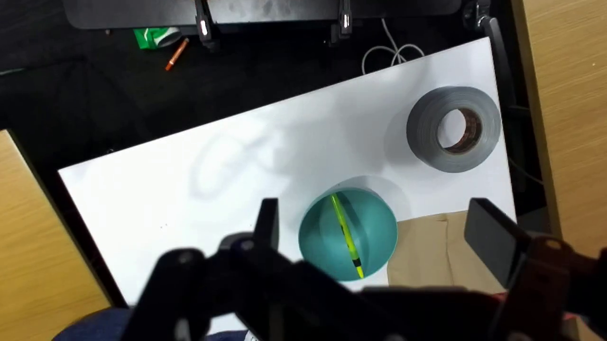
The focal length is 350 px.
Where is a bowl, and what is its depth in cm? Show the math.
Position in the image: (380, 237)
Endpoints: (310, 207), (389, 258)
Span in pixels = sqrt((389 - 310)^2 + (258 - 207)^2) = 94 px
True span ≈ 16.9 cm
Distance from the camera = focal length * true span / span in pixels = 350 * 16.9 / 94 = 62.9 cm
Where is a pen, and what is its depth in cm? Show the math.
Position in the image: (346, 232)
Endpoints: (332, 194), (362, 277)
Span in pixels = sqrt((362 - 332)^2 + (277 - 194)^2) = 88 px
True span ≈ 16.1 cm
Distance from the camera = focal length * true span / span in pixels = 350 * 16.1 / 88 = 64.0 cm
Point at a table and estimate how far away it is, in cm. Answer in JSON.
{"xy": [157, 203], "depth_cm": 59.7}
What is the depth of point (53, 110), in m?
1.220
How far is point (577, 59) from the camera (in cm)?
60.3
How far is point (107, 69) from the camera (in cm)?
120.3
